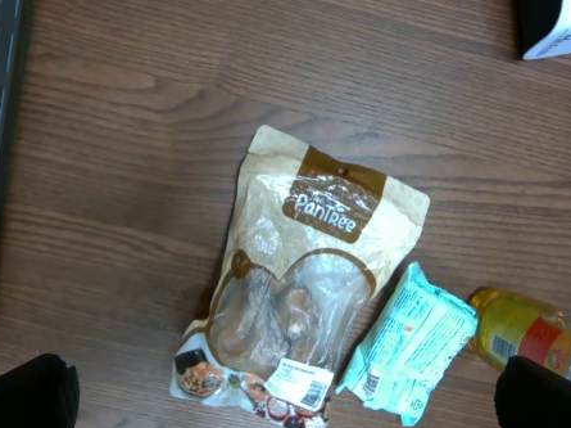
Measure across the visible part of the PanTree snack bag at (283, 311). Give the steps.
Physical size: about 21.3 cm
Edges: (244, 408), (345, 163)
Size in pixels = sqrt((345 - 244)^2 + (408 - 163)^2) = 265 px
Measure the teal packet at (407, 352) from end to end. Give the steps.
Physical size: about 11.5 cm
Edges: (372, 408), (446, 292)
Size in pixels = sqrt((446 - 372)^2 + (408 - 292)^2) = 138 px
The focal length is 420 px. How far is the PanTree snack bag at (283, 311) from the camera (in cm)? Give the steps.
Distance from the camera = focal length * physical size / size in pixels = 420 * 21.3 / 265 = 33.8 cm
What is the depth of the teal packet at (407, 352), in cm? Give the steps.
Distance from the camera = focal length * physical size / size in pixels = 420 * 11.5 / 138 = 35.0 cm
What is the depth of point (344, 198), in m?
0.329
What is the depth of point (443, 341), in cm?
33.7
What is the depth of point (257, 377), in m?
0.325
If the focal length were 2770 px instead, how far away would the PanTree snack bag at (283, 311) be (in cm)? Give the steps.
Distance from the camera = focal length * physical size / size in pixels = 2770 * 21.3 / 265 = 222.6 cm
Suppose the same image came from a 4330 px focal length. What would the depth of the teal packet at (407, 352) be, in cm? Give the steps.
Distance from the camera = focal length * physical size / size in pixels = 4330 * 11.5 / 138 = 360.8 cm
